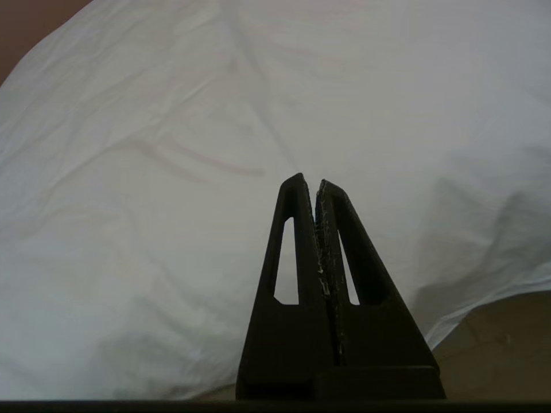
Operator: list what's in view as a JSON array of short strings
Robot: ["black gripper", "white cloth", "brown surface"]
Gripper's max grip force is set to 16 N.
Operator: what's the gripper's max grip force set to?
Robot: 16 N
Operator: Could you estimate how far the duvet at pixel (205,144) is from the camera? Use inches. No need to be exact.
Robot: roughly 23 inches
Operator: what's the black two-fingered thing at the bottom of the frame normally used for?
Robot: It's a gripper, used for grasping and picking up objects.
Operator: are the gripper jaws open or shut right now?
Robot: The gripper jaws are shut, or very nearly so.
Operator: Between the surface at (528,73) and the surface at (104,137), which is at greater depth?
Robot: the surface at (104,137)
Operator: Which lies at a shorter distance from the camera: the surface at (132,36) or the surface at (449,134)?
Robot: the surface at (449,134)
